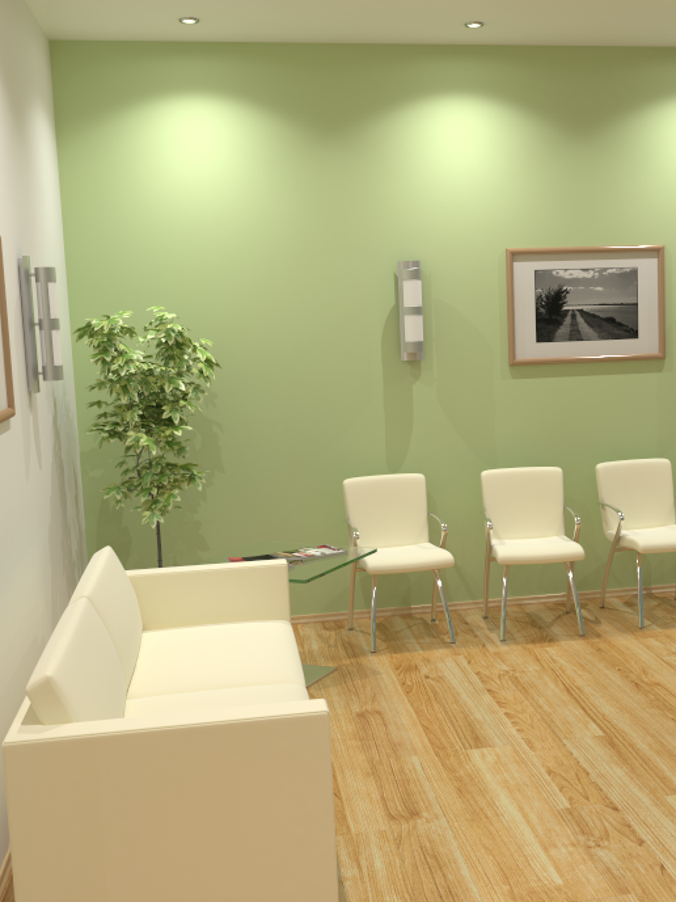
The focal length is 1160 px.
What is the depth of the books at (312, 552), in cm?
593.8
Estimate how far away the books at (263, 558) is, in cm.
572.1
